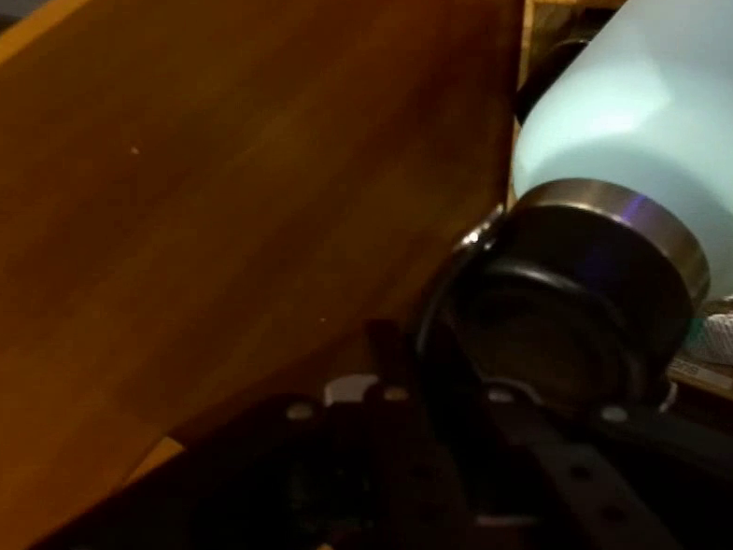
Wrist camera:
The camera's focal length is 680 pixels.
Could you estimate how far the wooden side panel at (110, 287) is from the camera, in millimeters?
274
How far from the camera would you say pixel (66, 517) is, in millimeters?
294
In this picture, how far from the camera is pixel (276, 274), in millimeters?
364
